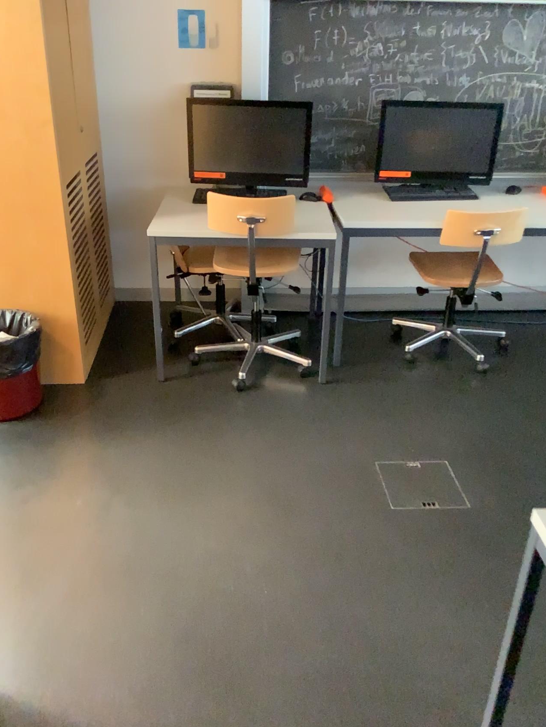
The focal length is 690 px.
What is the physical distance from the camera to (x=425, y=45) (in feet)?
11.3

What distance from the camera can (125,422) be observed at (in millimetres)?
2872

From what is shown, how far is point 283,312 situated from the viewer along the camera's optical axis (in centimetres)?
394

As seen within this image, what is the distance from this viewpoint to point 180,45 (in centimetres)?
349

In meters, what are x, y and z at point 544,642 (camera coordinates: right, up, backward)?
(0.74, -0.76, -1.89)

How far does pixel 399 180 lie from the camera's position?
3.47 metres

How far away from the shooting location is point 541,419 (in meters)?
2.99

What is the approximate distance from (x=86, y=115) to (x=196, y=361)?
4.13ft

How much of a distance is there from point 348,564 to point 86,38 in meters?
2.67

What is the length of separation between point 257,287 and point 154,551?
7.21 ft

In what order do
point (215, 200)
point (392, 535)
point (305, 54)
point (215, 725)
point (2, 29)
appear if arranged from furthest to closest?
point (305, 54) → point (215, 200) → point (2, 29) → point (392, 535) → point (215, 725)

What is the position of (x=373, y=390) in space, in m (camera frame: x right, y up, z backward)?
(0.47, -0.13, -3.20)

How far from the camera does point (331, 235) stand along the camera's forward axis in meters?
2.94

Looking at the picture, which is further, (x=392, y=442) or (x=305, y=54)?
(x=305, y=54)

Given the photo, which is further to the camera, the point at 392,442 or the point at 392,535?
the point at 392,442

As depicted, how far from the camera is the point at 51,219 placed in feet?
9.16

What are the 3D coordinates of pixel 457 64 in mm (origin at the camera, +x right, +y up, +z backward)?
(946, 1533, -3502)

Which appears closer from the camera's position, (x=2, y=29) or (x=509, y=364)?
(x=2, y=29)

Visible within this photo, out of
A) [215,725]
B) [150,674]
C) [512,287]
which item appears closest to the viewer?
[215,725]

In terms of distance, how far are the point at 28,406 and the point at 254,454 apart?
3.25 feet

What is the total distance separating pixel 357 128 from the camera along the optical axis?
11.7ft

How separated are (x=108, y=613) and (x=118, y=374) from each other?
1485 mm

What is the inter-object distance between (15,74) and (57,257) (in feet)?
2.35
